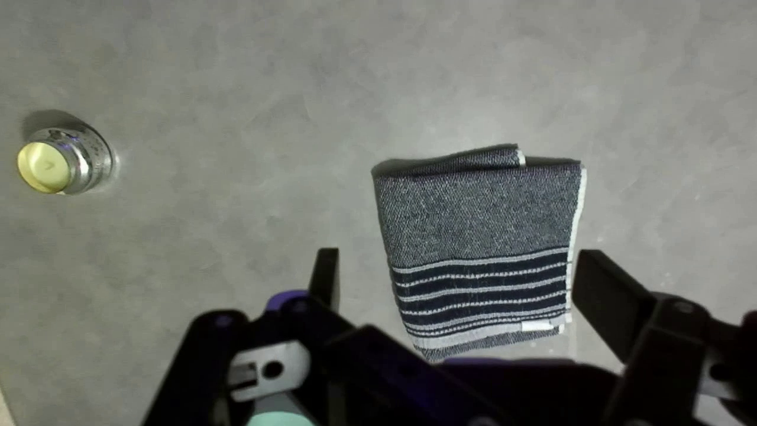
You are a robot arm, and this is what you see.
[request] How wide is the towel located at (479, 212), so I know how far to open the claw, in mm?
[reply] Maybe 233mm.
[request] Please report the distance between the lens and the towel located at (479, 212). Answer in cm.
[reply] The depth is 51.2cm.
